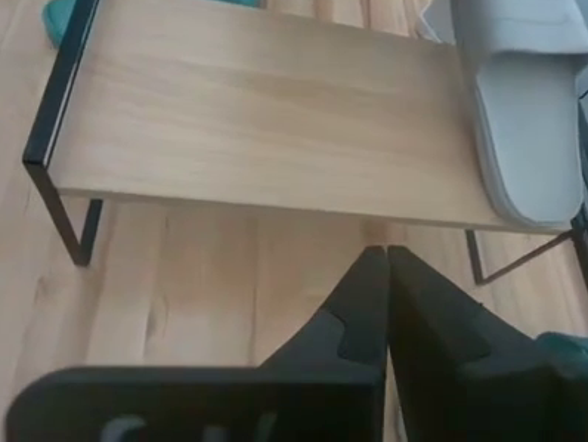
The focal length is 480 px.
### Packing a shelf left to right in the order shown in the photo, does the light grey rubber slide go in before or after the black frame bar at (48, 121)?
after

### To put a marker next to the light grey rubber slide on the side nearest the black frame bar, should it go on the right or left of the light grey rubber slide in the photo?
left

### Sweeping your gaze down the frame from its upper edge, which would you notice first, the light grey rubber slide or the black frame bar?
the light grey rubber slide

